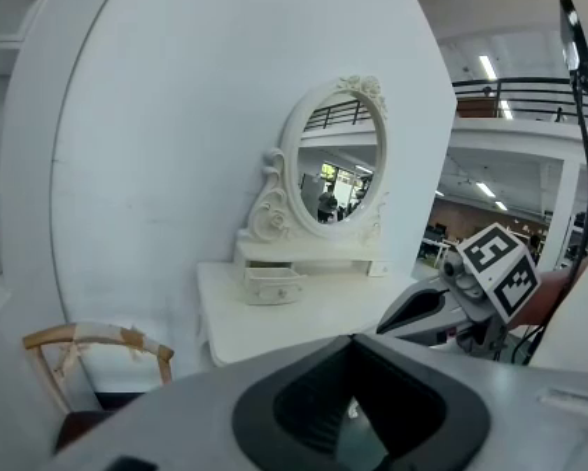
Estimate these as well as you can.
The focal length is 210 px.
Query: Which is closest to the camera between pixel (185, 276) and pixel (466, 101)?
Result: pixel (185, 276)
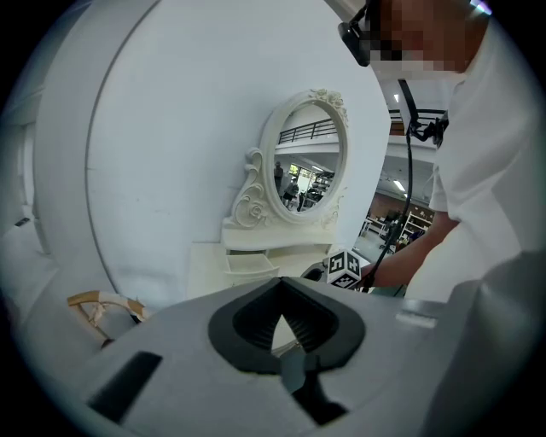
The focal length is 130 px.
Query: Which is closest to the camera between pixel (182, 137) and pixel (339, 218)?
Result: pixel (182, 137)
